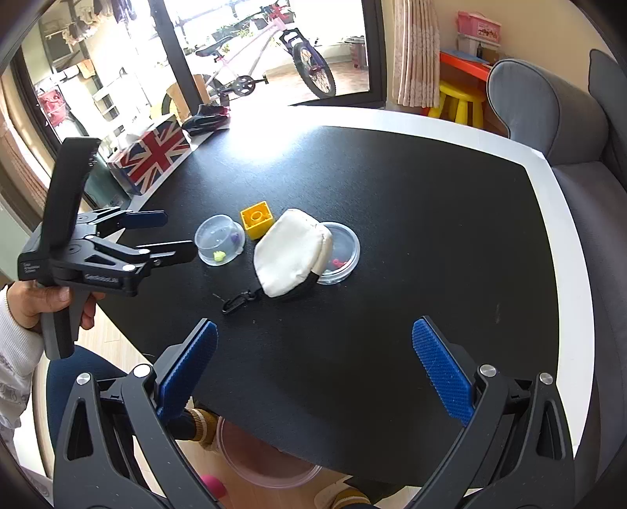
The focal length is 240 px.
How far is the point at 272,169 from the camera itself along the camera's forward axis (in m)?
0.336

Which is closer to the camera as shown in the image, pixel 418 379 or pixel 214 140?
pixel 418 379

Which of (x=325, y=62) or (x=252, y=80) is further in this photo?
(x=325, y=62)

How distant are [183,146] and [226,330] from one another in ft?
1.441

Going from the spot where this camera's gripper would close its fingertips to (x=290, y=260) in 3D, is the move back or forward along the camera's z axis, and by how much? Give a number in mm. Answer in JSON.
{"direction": "forward", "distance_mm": 67}

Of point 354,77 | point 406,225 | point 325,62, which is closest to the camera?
point 406,225

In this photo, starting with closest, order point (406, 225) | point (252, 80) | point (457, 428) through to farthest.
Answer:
point (457, 428)
point (406, 225)
point (252, 80)

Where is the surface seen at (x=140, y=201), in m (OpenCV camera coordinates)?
(-0.341, -0.105, 0.378)

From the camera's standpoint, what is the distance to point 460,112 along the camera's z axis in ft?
2.960

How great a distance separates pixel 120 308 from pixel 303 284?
26.4 cm

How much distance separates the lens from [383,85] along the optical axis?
1.156 meters

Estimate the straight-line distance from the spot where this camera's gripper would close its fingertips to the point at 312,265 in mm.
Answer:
58

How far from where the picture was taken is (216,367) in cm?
19.0

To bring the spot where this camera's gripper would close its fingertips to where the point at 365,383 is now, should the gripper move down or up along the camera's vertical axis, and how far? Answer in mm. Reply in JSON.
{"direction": "down", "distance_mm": 64}

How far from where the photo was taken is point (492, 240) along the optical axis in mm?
212

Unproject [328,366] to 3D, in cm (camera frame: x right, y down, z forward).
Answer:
(1.3, 9.0, 17.9)

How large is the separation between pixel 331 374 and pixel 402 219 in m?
0.173

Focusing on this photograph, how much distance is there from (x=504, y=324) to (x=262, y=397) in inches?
8.85

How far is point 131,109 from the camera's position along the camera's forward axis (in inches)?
73.07

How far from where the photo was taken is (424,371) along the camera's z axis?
6.35 inches

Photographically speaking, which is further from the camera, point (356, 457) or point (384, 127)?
point (384, 127)

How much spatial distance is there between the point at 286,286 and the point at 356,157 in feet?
0.744

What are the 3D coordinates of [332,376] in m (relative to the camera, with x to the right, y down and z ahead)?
(0.016, 0.096, 0.174)

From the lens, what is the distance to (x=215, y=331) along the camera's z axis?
10.5cm

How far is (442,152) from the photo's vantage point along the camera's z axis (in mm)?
306

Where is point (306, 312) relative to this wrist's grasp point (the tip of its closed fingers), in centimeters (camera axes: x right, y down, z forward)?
(-0.7, 1.4, 7.9)

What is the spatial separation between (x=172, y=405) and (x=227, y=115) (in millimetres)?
599
